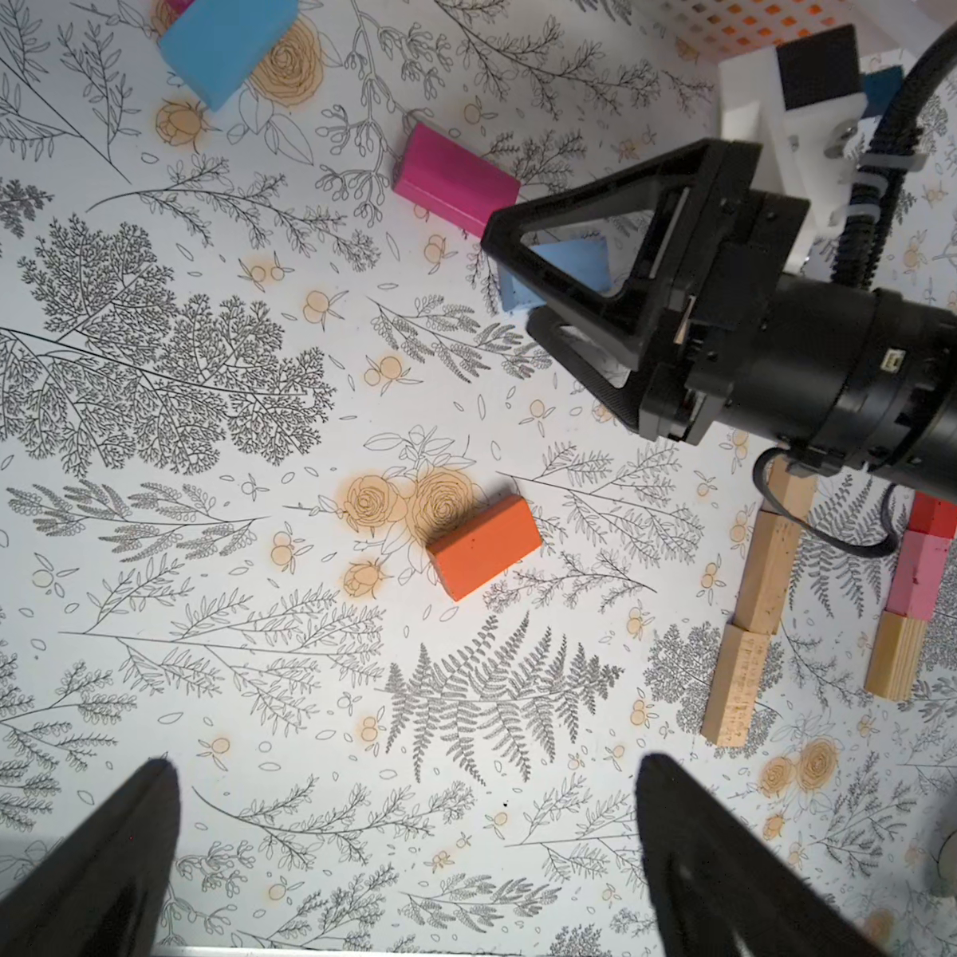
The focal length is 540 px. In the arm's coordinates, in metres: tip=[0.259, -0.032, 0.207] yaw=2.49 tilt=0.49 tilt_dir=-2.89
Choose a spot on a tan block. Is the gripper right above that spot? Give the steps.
Tan block: at (746, 649)
Going straight down, the gripper lands at: (283, 546)
Gap right in the image ≈ 0.296 m
Gap up in the image ≈ -0.082 m
Image right, in the arm's axes = (cos(yaw), sin(yaw)) = (cos(2.49), sin(2.49)) = (-0.795, 0.606)
Image up, in the arm's axes = (-sin(yaw), cos(yaw)) = (-0.606, -0.795)
Move = gap right · image right + gap up · image up = 0.296 · (-0.795, 0.606) + (-0.082) · (-0.606, -0.795) = (-0.186, 0.245) m
Goal = tip + move = (0.259, -0.032) + (-0.186, 0.245) = (0.073, 0.213) m
Length of the move = √((-0.186)² + 0.245²) = 0.308 m
Lined up (within 0.02 m)? 0.308 ≥ 0.02, so no
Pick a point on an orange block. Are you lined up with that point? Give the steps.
Orange block: at (496, 540)
Going straight down, the gripper lands at: (283, 546)
Gap right in the image ≈ 0.113 m
Gap up in the image ≈ -0.001 m
Image right, in the arm's axes = (cos(yaw), sin(yaw)) = (cos(2.49), sin(2.49)) = (-0.795, 0.606)
Image up, in the arm's axes = (-sin(yaw), cos(yaw)) = (-0.606, -0.795)
Move = gap right · image right + gap up · image up = 0.113 · (-0.795, 0.606) + (-0.001) · (-0.606, -0.795) = (-0.089, 0.069) m
Goal = tip + move = (0.259, -0.032) + (-0.089, 0.069) = (0.170, 0.037) m
Length of the move = √((-0.089)² + 0.069²) = 0.113 m
Lined up (within 0.02 m)? 0.113 ≥ 0.02, so no
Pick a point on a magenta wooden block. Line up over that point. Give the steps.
Magenta wooden block: at (448, 181)
Going straight down, the gripper lands at: (283, 546)
Gap right in the image ≈ 0.081 m
Gap up in the image ≈ 0.170 m
Image right, in the arm's axes = (cos(yaw), sin(yaw)) = (cos(2.49), sin(2.49)) = (-0.795, 0.606)
Image up, in the arm's axes = (-sin(yaw), cos(yaw)) = (-0.606, -0.795)
Move = gap right · image right + gap up · image up = 0.081 · (-0.795, 0.606) + 0.170 · (-0.606, -0.795) = (-0.167, -0.086) m
Goal = tip + move = (0.259, -0.032) + (-0.167, -0.086) = (0.092, -0.118) m
Length of the move = √((-0.167)² + (-0.086)²) = 0.188 m
Lined up before the move (within 0.02 m)? 0.188 ≥ 0.02, so no
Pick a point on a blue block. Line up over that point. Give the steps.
Blue block: at (225, 34)
Going straight down, the gripper lands at: (283, 546)
Gap right in the image ≈ -0.022 m
Gap up in the image ≈ 0.215 m
Image right, in the arm's axes = (cos(yaw), sin(yaw)) = (cos(2.49), sin(2.49)) = (-0.795, 0.606)
Image up, in the arm's axes = (-sin(yaw), cos(yaw)) = (-0.606, -0.795)
Move = gap right · image right + gap up · image up = -0.022 · (-0.795, 0.606) + 0.215 · (-0.606, -0.795) = (-0.113, -0.184) m
Goal = tip + move = (0.259, -0.032) + (-0.113, -0.184) = (0.146, -0.216) m
Length of the move = √((-0.113)² + (-0.184)²) = 0.216 m
Lined up before the move (within 0.02 m)? 0.216 ≥ 0.02, so no
